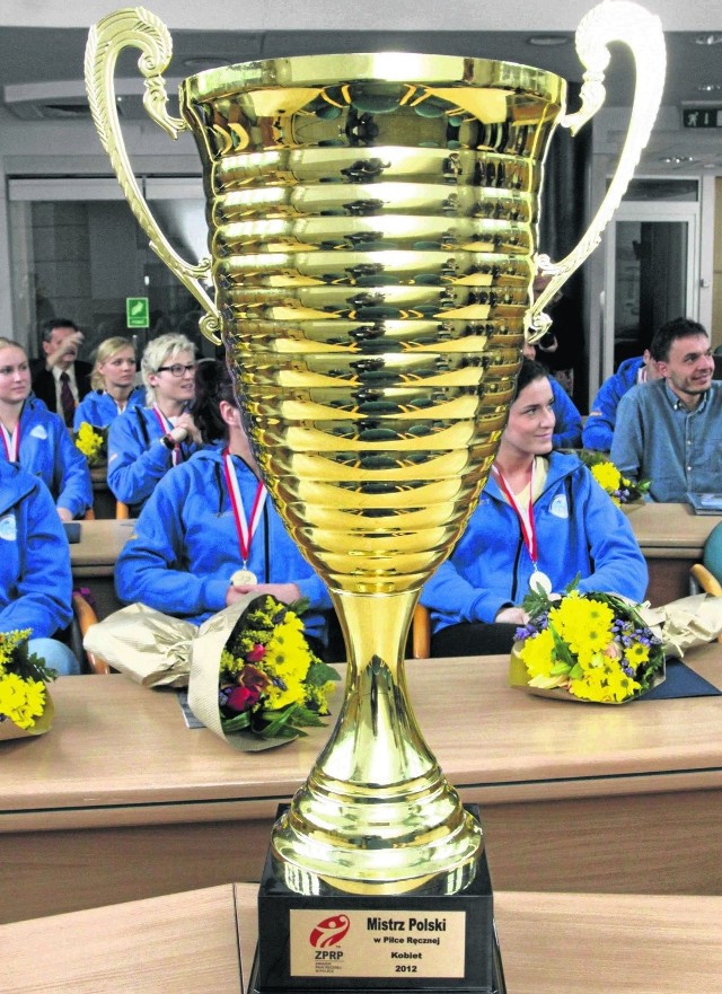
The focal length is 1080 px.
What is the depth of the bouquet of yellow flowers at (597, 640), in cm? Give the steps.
Edges: (517, 631), (665, 670)
Actual size ≈ 26.2 cm
Apparent size = √((665 − 517)² + (670 − 631)²) = 153 px
Depth = focal length × actual size ÷ apparent size = 1080 × 26.2 ÷ 153 = 184.9 cm
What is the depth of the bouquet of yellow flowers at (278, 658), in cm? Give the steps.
Edges: (265, 595), (265, 739)
Actual size ≈ 22.3 cm
Apparent size = 739 − 595 = 144 px
Depth = focal length × actual size ÷ apparent size = 1080 × 22.3 ÷ 144 = 167.2 cm
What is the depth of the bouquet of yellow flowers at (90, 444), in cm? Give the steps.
Edges: (91, 424), (91, 467)
Actual size ≈ 25.0 cm
Apparent size = 467 − 424 = 43 px
Depth = focal length × actual size ÷ apparent size = 1080 × 25.0 ÷ 43 = 627.9 cm
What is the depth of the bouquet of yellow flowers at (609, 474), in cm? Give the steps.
Edges: (578, 453), (647, 498)
Actual size ≈ 30.5 cm
Apparent size = √((647 − 578)² + (498 − 453)²) = 82 px
Depth = focal length × actual size ÷ apparent size = 1080 × 30.5 ÷ 82 = 401.7 cm
